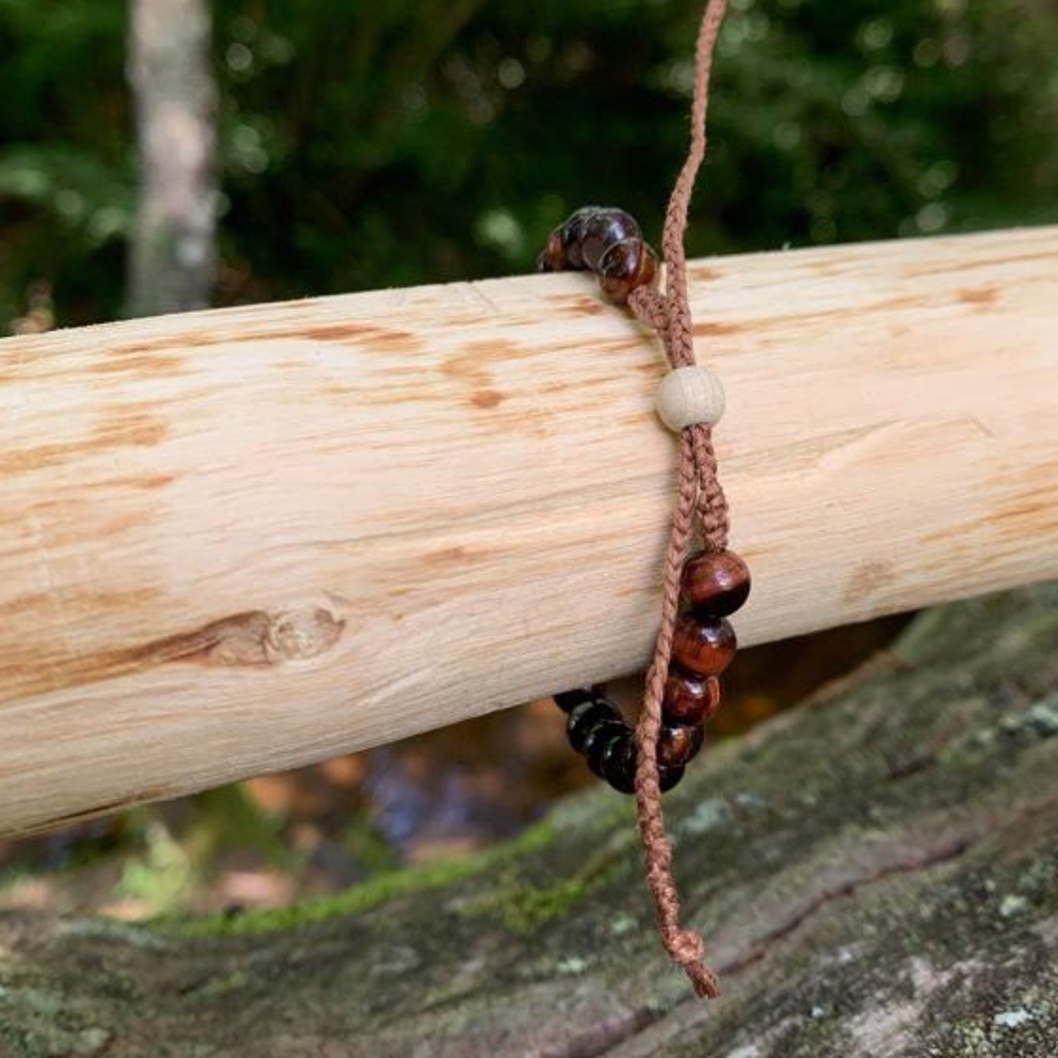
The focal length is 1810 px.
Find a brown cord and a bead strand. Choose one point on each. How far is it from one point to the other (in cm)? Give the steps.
Brown cord: at (695, 449), depth ≈ 20.4 cm
Bead strand: at (703, 570), depth ≈ 20.5 cm
Gap in the image plane ≈ 1.4 cm
Depth gap = 20.5 − 20.4 = 0.1 cm
Total distance = √(gap in the image plane² + depth gap²) = √(1.4² + 0.1²) = 1.4 cm
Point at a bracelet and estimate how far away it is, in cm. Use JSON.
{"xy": [697, 494], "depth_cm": 20.5}
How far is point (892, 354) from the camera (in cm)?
22.3
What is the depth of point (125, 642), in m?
0.186
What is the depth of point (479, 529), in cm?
19.9
